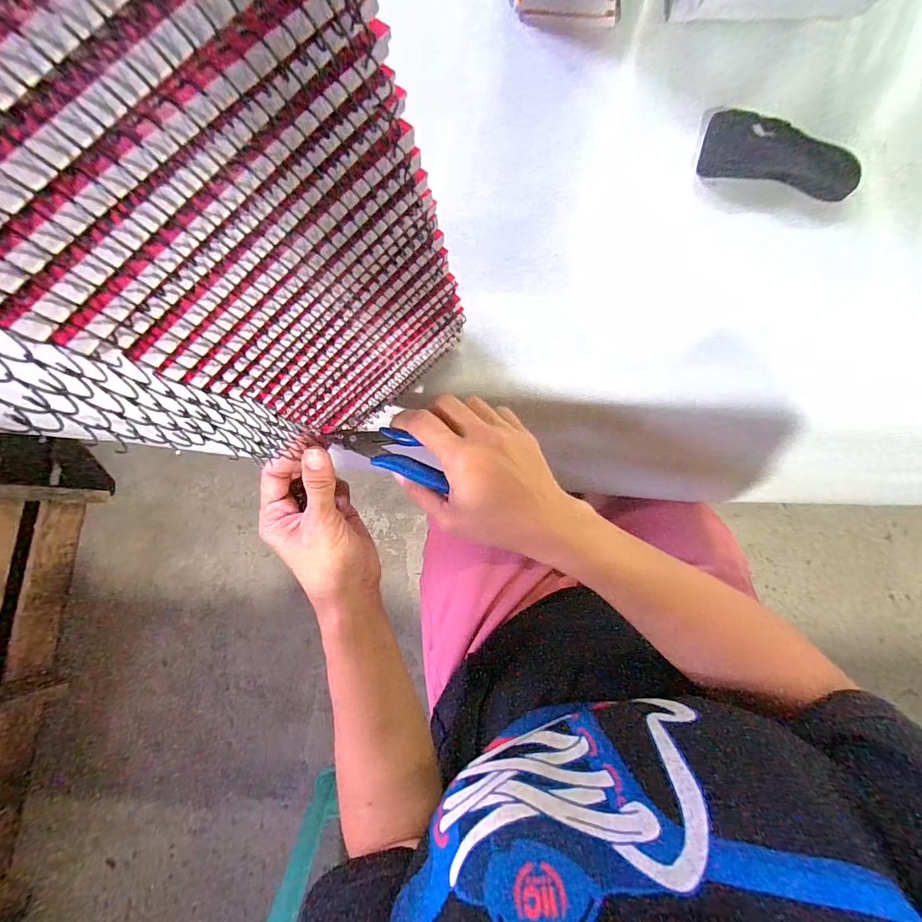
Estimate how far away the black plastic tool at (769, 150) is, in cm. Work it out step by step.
Edges: (702, 140), (861, 171)
Actual span across the line of sight ≈ 13.4 cm
Span in pixels = √((861 - 702)² + (171 - 140)²) = 162 px
Focal length ≈ 420 px
Distance = focal length · actual span / span in pixels = 420 · 13.4 / 162 = 34.7 cm
